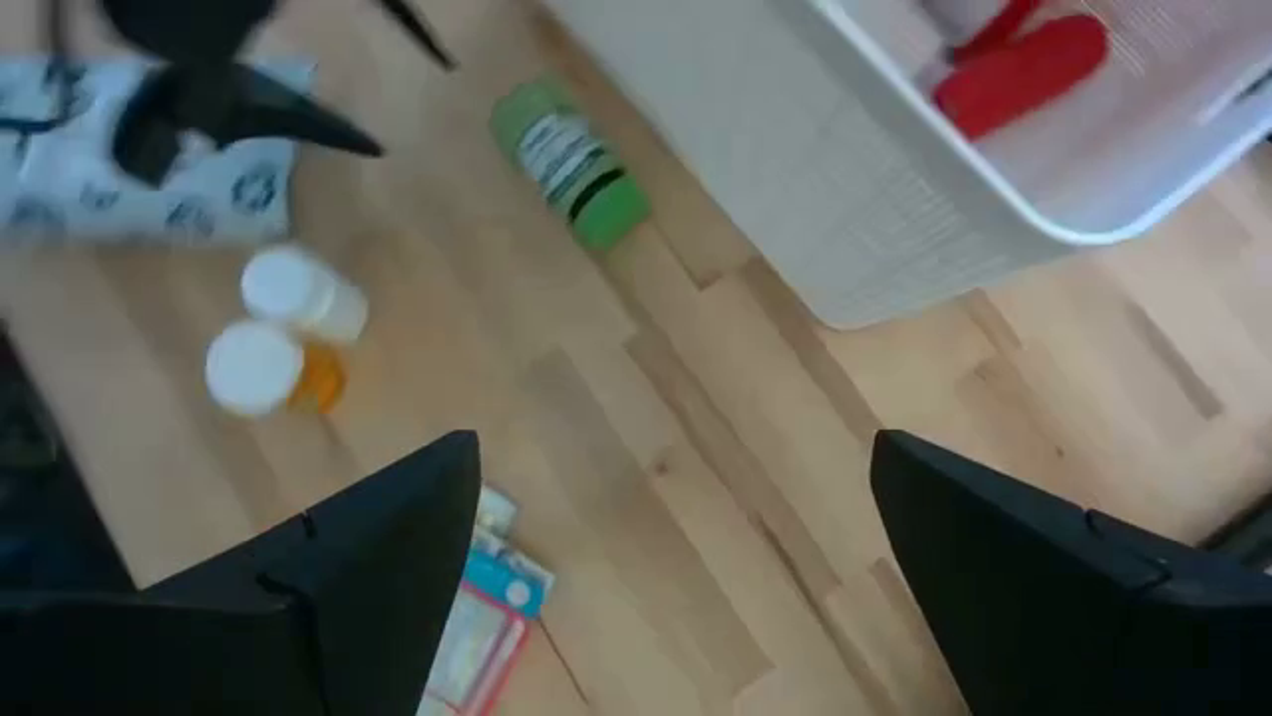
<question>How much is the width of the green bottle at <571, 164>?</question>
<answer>4.2 centimetres</answer>
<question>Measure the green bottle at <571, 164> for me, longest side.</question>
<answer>10.2 centimetres</answer>
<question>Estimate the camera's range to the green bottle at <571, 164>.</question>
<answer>34.5 centimetres</answer>
